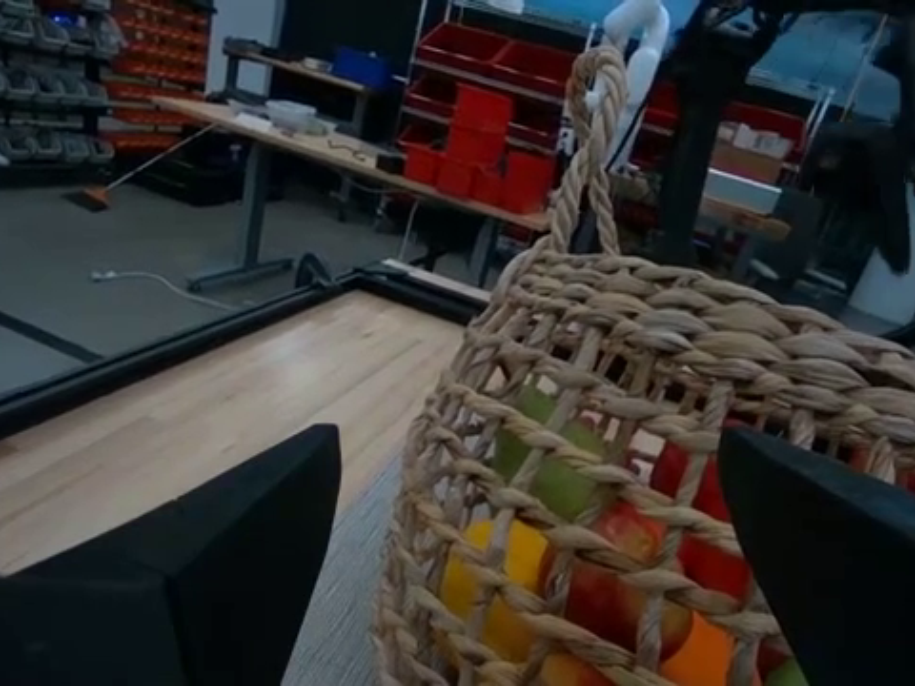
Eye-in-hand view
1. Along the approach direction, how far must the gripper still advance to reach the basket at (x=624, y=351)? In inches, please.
3.4 in.
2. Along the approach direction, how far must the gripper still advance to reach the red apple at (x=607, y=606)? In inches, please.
1.6 in.
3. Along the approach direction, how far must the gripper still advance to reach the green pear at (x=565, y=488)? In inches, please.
2.6 in.
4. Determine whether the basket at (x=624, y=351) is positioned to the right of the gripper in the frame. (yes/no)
Yes.
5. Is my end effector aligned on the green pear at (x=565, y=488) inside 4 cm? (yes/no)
No.
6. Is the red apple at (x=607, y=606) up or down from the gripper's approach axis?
Down.
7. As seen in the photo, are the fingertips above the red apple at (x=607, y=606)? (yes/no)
Yes.
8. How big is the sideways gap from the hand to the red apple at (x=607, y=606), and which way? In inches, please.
Right 0.9 in.
